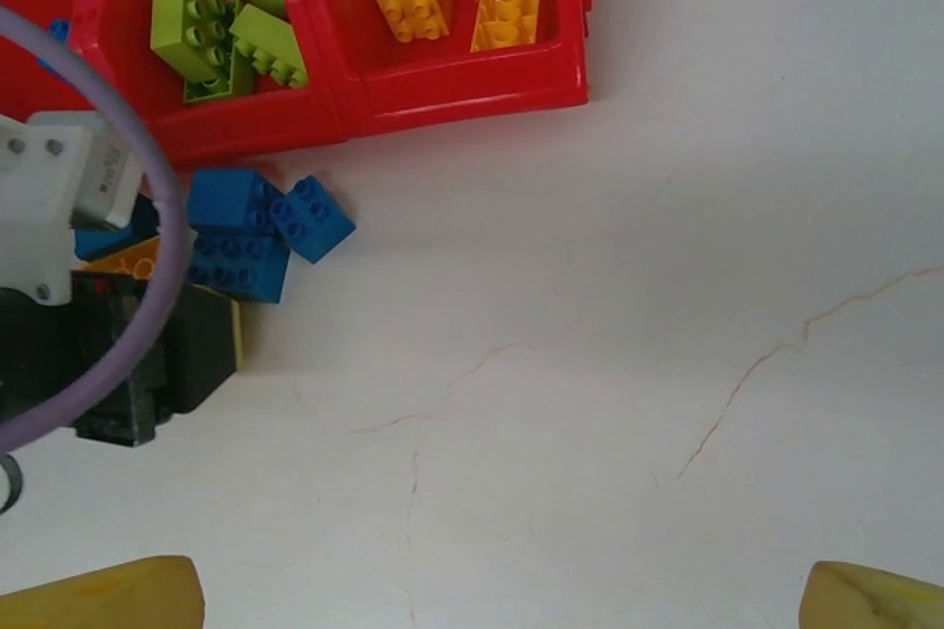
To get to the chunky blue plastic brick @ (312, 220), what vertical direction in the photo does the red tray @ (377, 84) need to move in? down
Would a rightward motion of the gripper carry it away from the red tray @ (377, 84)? Yes
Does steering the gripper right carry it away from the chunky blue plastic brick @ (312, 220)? Yes
